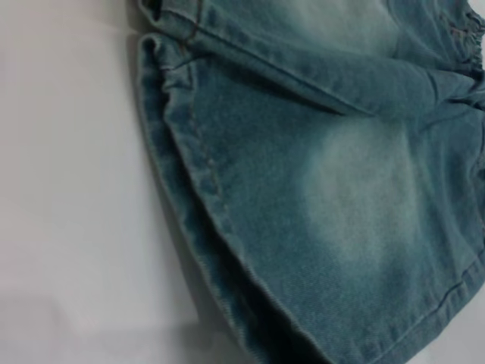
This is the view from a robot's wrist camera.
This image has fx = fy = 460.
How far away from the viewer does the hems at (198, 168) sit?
about 7.6 in
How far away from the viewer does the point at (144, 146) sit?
about 7.2 in
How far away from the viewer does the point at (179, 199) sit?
about 7.4 in
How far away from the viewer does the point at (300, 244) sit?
about 9.4 in
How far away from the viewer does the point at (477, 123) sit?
about 18.8 in
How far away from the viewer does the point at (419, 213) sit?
about 13.8 in
